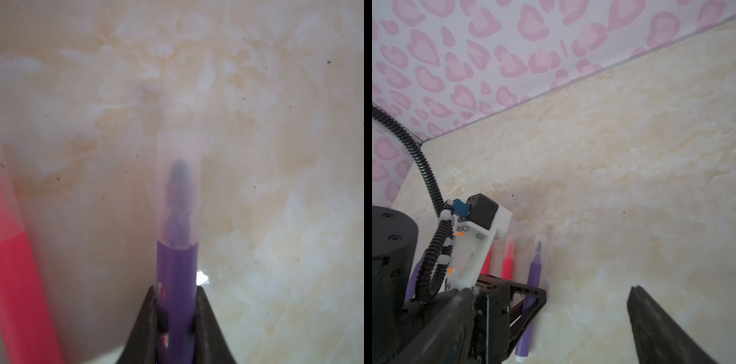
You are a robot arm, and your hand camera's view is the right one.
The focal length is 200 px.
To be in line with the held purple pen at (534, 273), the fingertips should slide 1.8 centimeters to the left.
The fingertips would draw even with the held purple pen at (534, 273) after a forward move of 12.7 centimeters.
